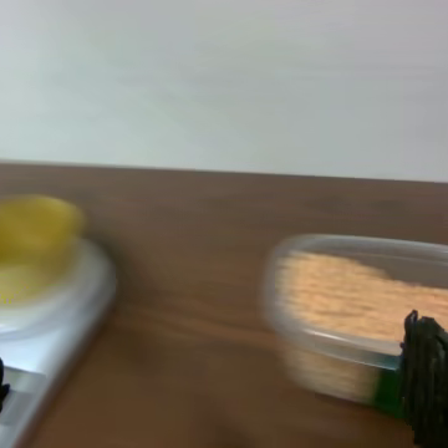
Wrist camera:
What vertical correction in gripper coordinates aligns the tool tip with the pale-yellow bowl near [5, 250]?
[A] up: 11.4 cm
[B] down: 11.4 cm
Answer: B
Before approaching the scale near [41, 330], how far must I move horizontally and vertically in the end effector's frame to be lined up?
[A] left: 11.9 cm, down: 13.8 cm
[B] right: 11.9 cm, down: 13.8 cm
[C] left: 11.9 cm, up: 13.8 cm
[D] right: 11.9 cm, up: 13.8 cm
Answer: A
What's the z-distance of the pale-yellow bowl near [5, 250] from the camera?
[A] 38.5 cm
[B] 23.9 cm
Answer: A
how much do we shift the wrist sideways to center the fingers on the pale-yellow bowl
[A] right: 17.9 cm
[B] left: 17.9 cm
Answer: B
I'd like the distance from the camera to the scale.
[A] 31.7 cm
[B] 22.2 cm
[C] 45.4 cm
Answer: A
